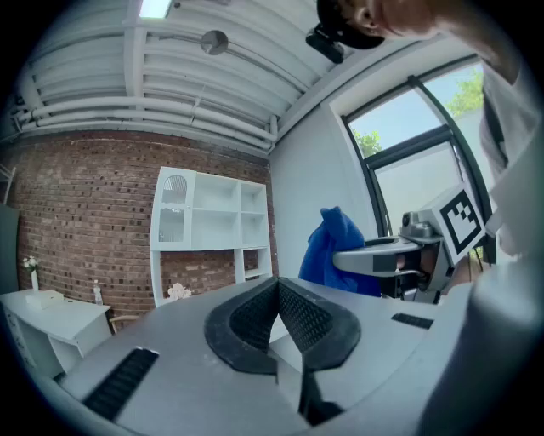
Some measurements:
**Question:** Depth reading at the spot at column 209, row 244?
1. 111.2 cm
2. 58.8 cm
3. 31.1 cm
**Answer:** 1

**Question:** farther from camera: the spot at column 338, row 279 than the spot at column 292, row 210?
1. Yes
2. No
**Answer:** 2

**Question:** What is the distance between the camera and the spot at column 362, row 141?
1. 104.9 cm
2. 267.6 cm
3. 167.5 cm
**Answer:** 1

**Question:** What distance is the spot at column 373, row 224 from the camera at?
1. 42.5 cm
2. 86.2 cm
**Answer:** 2

